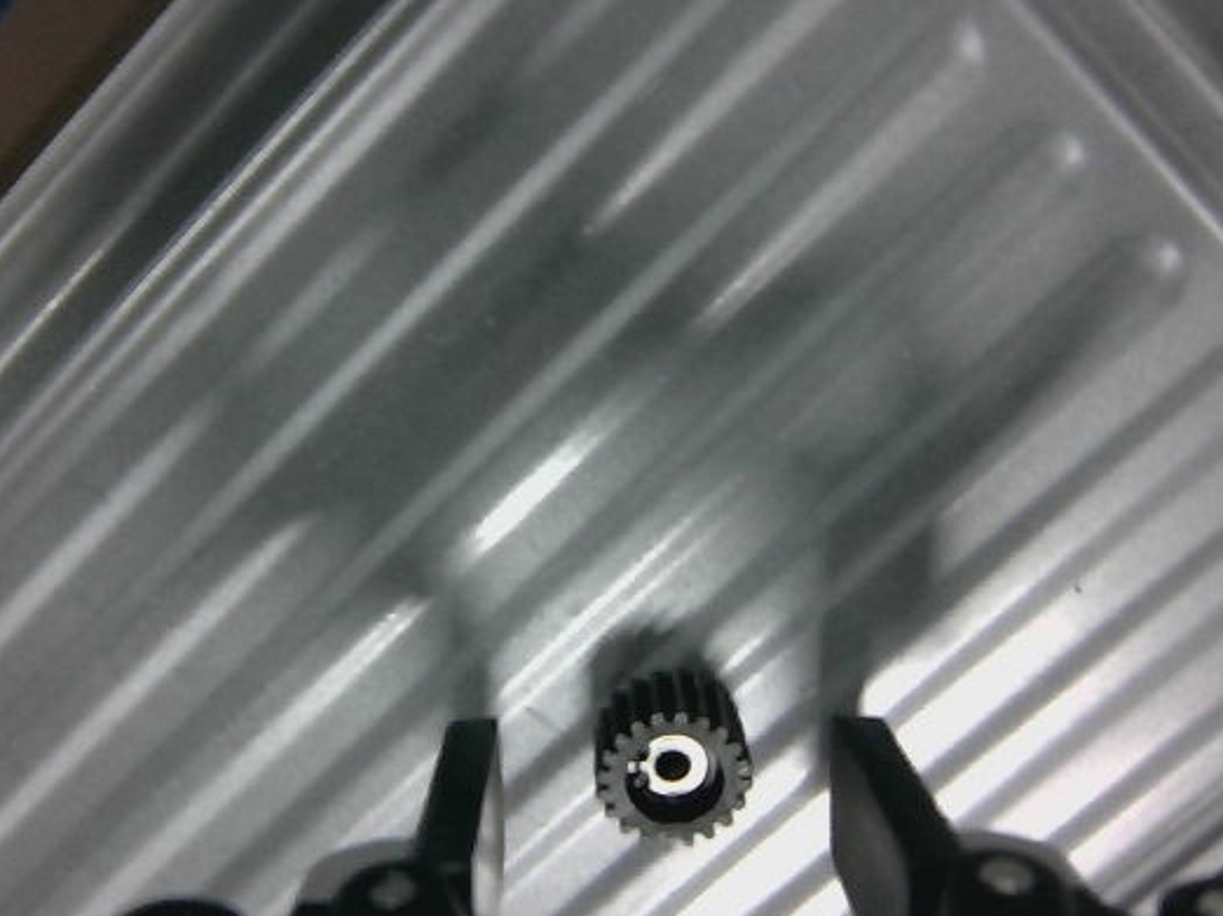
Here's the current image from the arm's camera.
Query: Hey, how wide's the small black toothed bearing gear, in millimeters?
Result: 21 mm wide.
Query: please estimate depth for the small black toothed bearing gear
Use millimeters.
Result: Somewhere near 148 mm.
